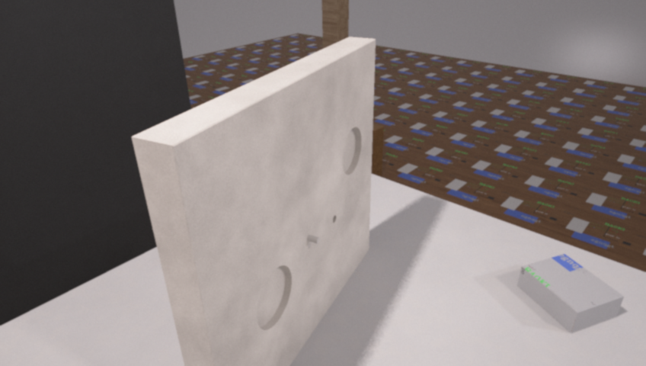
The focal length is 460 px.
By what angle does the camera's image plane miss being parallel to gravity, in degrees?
about 28 degrees
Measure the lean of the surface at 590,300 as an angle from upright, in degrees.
about 90 degrees
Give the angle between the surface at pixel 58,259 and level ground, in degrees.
about 90 degrees
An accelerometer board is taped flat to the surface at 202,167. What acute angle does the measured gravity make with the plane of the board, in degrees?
about 0 degrees
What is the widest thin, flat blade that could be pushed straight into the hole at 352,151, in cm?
about 4 centimetres
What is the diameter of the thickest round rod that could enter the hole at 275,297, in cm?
about 4 centimetres
